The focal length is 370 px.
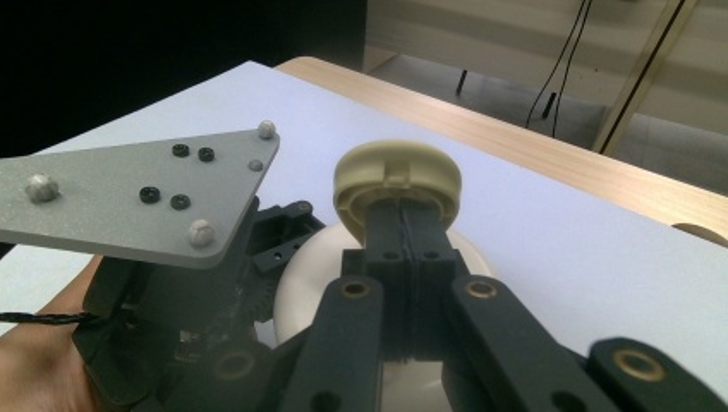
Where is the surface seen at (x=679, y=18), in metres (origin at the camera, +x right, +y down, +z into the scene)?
(0.870, -0.517, 1.024)

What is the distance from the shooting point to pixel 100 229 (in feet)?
0.26

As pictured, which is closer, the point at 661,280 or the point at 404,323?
the point at 404,323

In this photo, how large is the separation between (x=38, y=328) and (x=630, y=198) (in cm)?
43.3

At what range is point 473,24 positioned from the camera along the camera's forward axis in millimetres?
1311

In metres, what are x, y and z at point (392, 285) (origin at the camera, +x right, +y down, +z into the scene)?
(0.006, 0.016, 0.073)

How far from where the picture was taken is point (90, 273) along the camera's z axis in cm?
13.8

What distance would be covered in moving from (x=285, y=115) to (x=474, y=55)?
3.844 feet

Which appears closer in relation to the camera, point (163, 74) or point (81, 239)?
point (81, 239)

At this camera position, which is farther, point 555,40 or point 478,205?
point 555,40

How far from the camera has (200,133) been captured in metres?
0.40

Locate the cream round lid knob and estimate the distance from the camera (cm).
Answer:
(397,179), 9.5 cm

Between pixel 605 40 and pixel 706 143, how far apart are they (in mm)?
776

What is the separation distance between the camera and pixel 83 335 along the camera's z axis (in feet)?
0.37

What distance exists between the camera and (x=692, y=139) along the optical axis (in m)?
1.52

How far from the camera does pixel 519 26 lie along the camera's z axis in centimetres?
123.7

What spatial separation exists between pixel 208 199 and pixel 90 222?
0.082 feet

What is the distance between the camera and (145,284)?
0.324 feet
